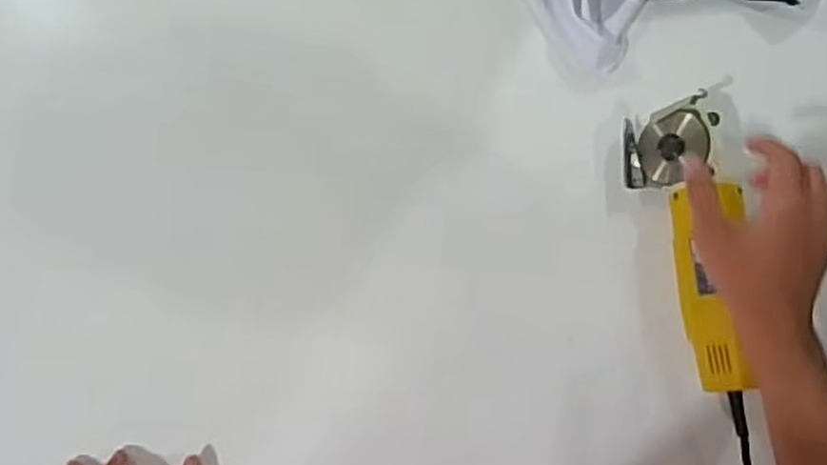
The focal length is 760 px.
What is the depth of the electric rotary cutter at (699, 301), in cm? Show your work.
Edges: (649, 115), (743, 429)
True size parallel to the image plane ≈ 27.6 cm
Size in pixels = √((743 − 649)² + (429 − 115)²) = 328 px
Distance from the camera = focal length × true size ÷ size in pixels = 760 × 27.6 ÷ 328 = 64.0 cm
